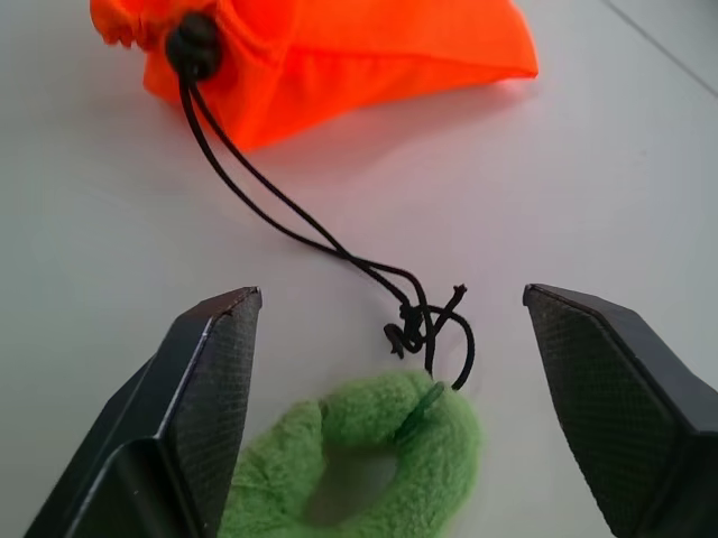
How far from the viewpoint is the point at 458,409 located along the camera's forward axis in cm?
12.1

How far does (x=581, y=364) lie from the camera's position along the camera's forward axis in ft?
0.255

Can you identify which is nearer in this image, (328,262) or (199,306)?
(199,306)

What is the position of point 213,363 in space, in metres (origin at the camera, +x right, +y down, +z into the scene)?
(-0.023, 0.015, 0.072)

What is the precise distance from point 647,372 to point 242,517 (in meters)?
0.088

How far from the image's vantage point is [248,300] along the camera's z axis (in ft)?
0.313

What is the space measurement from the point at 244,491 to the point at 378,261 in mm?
84

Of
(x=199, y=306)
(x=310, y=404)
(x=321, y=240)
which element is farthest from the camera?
(x=321, y=240)

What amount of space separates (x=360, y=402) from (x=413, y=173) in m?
0.100

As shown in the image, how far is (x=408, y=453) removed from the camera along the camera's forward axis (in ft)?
0.384

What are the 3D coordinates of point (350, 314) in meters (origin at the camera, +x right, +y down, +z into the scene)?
(-0.001, 0.015, 0.144)

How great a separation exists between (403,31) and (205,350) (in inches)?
5.87

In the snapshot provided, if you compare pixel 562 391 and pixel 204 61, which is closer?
pixel 562 391

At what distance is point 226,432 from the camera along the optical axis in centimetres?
7.5

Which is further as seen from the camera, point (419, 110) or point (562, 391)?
point (419, 110)

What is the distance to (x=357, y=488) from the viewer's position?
0.119 metres

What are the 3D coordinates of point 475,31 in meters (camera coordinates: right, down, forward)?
(0.052, -0.102, 0.189)

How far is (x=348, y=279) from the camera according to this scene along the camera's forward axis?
15.0 cm

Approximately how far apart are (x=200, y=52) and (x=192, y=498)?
11.9 cm

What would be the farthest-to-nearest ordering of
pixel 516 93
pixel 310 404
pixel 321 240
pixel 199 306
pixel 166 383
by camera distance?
1. pixel 516 93
2. pixel 321 240
3. pixel 310 404
4. pixel 199 306
5. pixel 166 383

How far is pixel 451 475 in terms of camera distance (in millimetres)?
112

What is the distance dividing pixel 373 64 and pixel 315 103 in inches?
1.05

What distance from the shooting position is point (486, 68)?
196 mm
